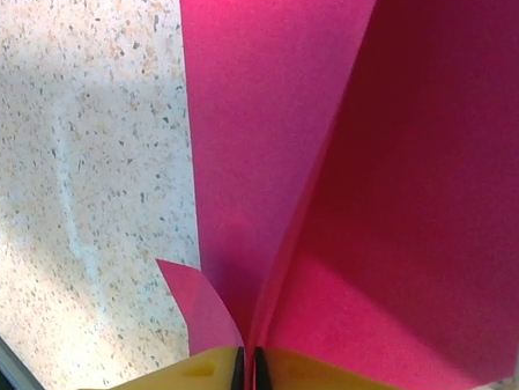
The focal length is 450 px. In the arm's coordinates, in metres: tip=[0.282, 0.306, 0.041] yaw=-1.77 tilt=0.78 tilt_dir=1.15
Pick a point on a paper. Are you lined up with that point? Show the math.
Paper: pixel (357, 149)
Where the gripper would land if lowered straight down: (333, 310)
Offset right in the picture ≈ 0.004 m
Offset up in the picture ≈ 0.042 m
Picture right, in the arm's axes = (cos(yaw), sin(yaw)) = (cos(-1.77), sin(-1.77)) = (-0.198, -0.980)
Picture up, in the arm's axes = (-sin(yaw), cos(yaw)) = (0.980, -0.198)
Move = offset right * picture right + offset up * picture up = 0.004 * (-0.198, -0.980) + 0.042 * (0.980, -0.198) = (0.040, -0.012) m
Goal = tip + move = (0.282, 0.306) + (0.040, -0.012) = (0.322, 0.294) m
Length of the move = sqrt(0.040^2 + (-0.012)^2) = 0.042 m
Lined up (within 0.02 m)? 0.042 >= 0.02, so no
